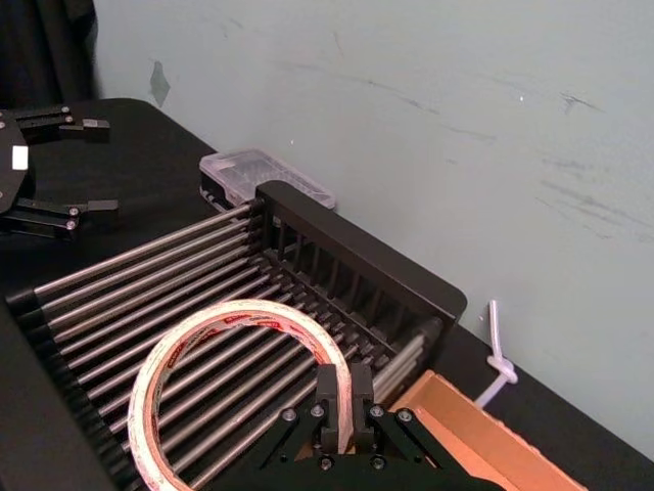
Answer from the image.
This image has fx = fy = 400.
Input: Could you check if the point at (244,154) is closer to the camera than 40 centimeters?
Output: no
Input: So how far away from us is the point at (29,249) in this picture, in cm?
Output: about 39.9 centimeters
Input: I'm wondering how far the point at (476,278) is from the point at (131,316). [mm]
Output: about 307 millimeters
